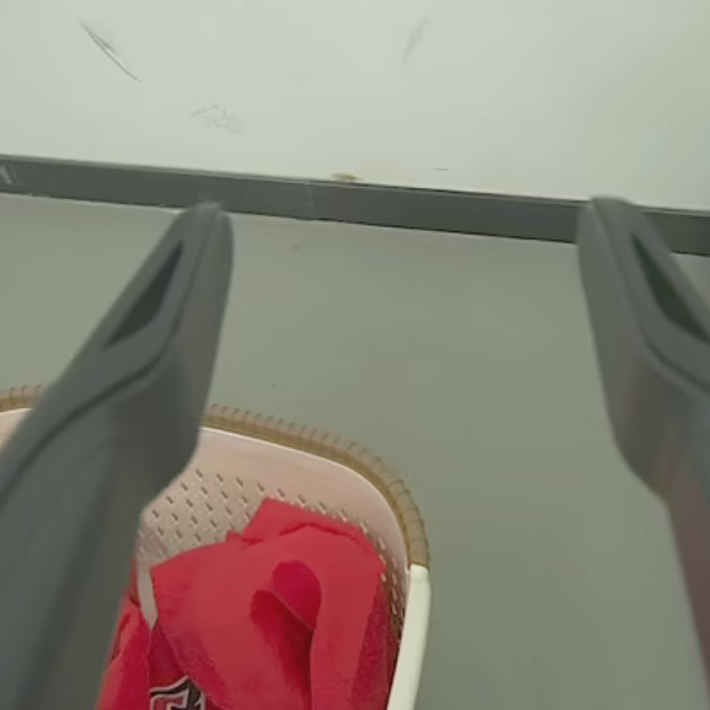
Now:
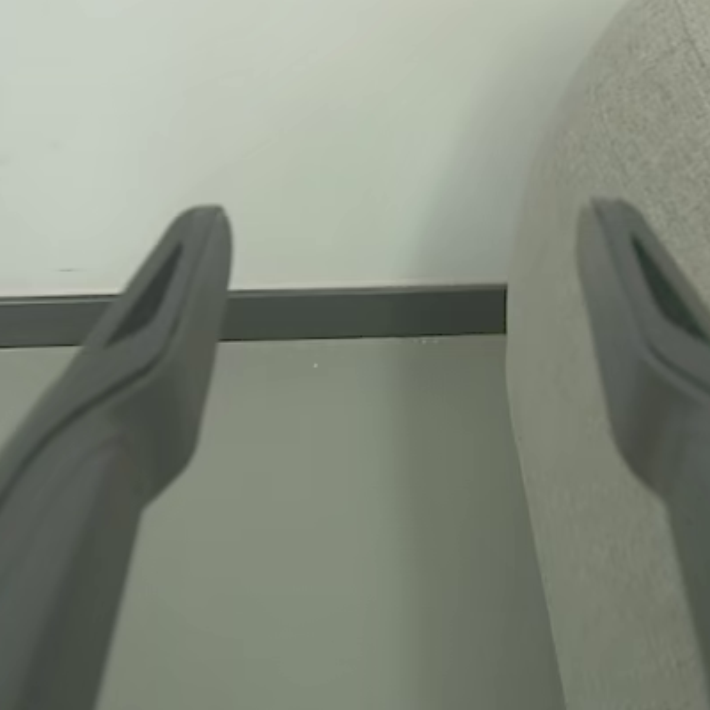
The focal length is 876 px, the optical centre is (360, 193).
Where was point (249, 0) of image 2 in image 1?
out of view
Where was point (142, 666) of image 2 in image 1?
[501, 450]
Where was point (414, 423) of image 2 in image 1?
out of view
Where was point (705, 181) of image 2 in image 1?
out of view
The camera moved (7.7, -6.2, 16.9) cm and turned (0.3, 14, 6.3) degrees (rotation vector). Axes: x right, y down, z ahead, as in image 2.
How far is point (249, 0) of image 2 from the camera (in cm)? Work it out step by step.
In image 1: out of view, so can't triangulate
Estimated depth: about 41.4 cm
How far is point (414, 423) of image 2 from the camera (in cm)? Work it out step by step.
In image 1: out of view, so can't triangulate
Estimated depth: about 53.4 cm
